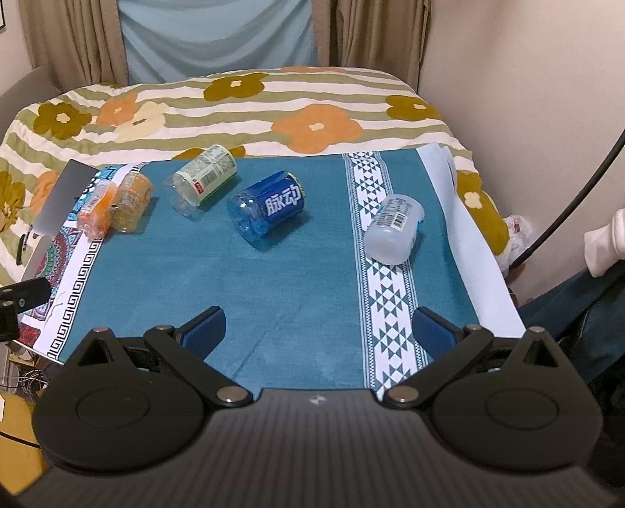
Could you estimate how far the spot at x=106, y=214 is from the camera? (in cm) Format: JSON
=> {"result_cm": 36.2}
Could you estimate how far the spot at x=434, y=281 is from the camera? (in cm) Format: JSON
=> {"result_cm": 34.4}
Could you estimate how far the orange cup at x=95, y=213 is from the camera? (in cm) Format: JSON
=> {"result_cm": 34.6}
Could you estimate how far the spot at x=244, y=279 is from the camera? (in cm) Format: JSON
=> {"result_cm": 34.6}
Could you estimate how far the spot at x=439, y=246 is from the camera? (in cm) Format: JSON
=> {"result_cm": 37.6}
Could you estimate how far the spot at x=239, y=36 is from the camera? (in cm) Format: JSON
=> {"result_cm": 126.3}
